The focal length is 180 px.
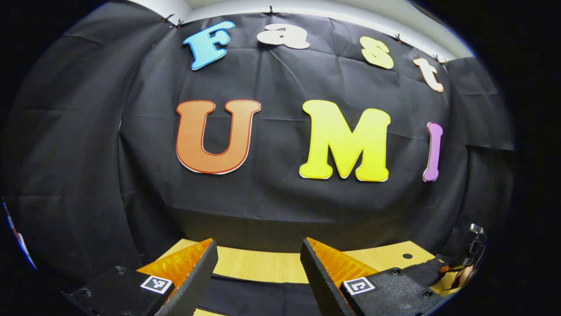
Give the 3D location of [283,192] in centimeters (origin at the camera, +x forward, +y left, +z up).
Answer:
(56.6, -1.0, -12.9)

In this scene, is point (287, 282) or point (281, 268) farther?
point (281, 268)

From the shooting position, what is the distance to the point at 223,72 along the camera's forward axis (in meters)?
0.597

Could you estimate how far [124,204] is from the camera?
0.479 meters

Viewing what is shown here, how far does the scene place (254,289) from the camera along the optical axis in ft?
1.172

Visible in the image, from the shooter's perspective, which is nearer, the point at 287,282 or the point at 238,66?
the point at 287,282

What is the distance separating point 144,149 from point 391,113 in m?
1.000

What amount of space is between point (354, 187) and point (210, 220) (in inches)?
21.10

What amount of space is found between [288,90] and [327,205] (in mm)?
484

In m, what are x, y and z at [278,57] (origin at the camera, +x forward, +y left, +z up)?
(0.608, -0.004, 0.473)

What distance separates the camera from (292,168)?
1.884 feet

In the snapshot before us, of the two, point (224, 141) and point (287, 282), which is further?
point (224, 141)

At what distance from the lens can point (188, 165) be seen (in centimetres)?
54.8

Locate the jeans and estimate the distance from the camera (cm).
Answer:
(257, 301), 30.6 cm

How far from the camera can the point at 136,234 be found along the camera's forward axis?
496 mm

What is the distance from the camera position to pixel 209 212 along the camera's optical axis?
0.545 meters

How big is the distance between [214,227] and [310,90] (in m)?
0.680

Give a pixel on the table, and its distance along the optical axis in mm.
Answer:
(260, 265), 512 mm

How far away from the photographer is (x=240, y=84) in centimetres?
59.5
